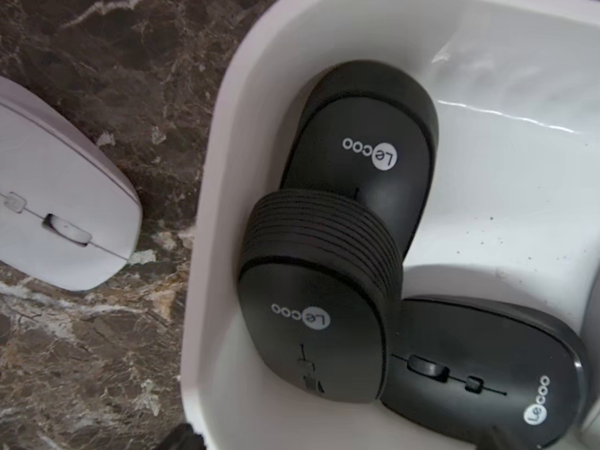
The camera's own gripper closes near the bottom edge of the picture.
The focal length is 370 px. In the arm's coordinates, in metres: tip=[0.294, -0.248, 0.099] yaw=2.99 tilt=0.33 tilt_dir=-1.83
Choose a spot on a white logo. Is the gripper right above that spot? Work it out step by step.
White logo: at (313, 314)
Spot straight below the gripper: (336, 369)
Offset right in the picture ≈ -0.008 m
Offset up in the picture ≈ 0.023 m
Picture right, in the arm's axes = (cos(yaw), sin(yaw)) = (cos(2.99), sin(2.99)) = (-0.989, 0.151)
Picture up, in the arm's axes = (-sin(yaw), cos(yaw)) = (-0.151, -0.989)
Move = offset right × picture right + offset up × picture up = -0.008 × (-0.989, 0.151) + 0.023 × (-0.151, -0.989) = (0.004, -0.024) m
New position = tip + move = (0.294, -0.248) + (0.004, -0.024) = (0.298, -0.272) m
Length of the move = √(0.004² + (-0.024)²) = 0.024 m
Lined up (within 0.02 m)? 0.024 ≥ 0.02, so no
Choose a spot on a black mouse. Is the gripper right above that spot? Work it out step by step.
Black mouse: at (489, 360)
Spot straight below the gripper: (336, 369)
Offset right in the picture ≈ 0.065 m
Offset up in the picture ≈ -0.006 m, ignoring height (the point only appears above the landing spot because of the viewpoint)
Picture right, in the arm's axes = (cos(yaw), sin(yaw)) = (cos(2.99), sin(2.99)) = (-0.989, 0.151)
Picture up, in the arm's axes = (-sin(yaw), cos(yaw)) = (-0.151, -0.989)
Move = offset right × picture right + offset up × picture up = 0.065 × (-0.989, 0.151) + (-0.006) × (-0.151, -0.989) = (-0.063, 0.016) m
New position = tip + move = (0.294, -0.248) + (-0.063, 0.016) = (0.231, -0.232) m
Length of the move = √((-0.063)² + 0.016²) = 0.065 m
Lined up (within 0.02 m)? 0.065 ≥ 0.02, so no
